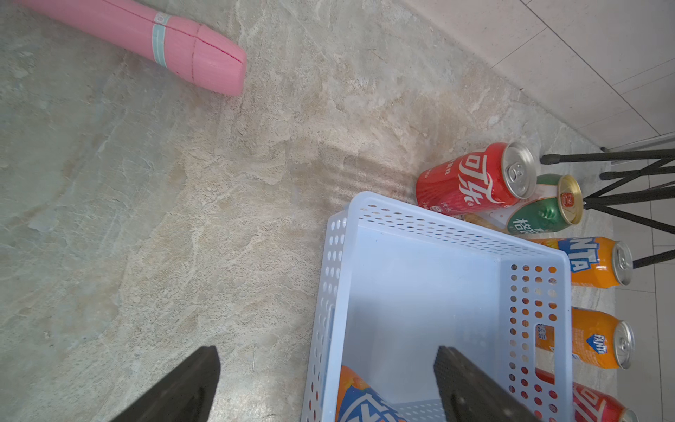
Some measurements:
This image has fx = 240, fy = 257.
Specify the displacement of the fingertips to the pink roll, resolved along the gripper's left-right, up-down and forward-back axes. Give it in centimeters.
left: 12.4, up: 12.4, forward: 16.4
Which way should you move, and how far in each direction, so you point directly at the red can at (488, 179), in centimeters?
right: 15.6, up: 1.9
What is the Euclidean distance from the gripper fingertips to the bright green can at (552, 210), in centimeters? Just the number.
29.7
How far must you still advance to be level with the red can at (488, 179), in centimeters? Just the number.
15.8
Where's the basket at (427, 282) relative to the claw, left or right?
right
